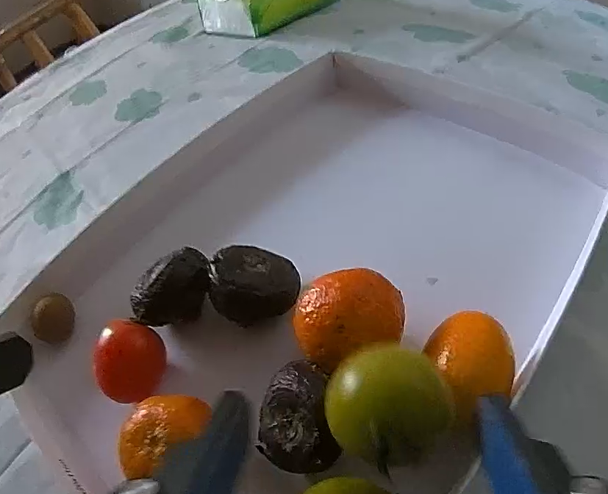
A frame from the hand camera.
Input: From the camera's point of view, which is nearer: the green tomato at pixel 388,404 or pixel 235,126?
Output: the green tomato at pixel 388,404
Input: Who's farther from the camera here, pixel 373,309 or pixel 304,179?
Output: pixel 304,179
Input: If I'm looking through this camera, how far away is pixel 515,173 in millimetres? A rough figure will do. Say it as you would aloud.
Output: two hundred thirty-two millimetres
